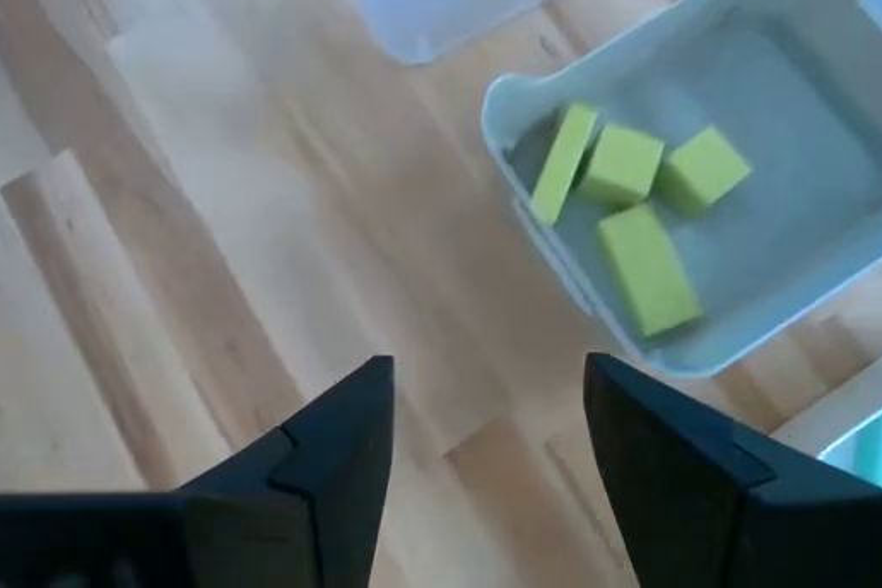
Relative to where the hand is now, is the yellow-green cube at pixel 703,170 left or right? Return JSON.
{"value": "right"}

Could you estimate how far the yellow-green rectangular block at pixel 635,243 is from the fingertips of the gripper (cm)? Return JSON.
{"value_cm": 18.6}

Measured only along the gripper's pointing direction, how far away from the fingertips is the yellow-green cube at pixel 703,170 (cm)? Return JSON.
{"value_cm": 16.9}

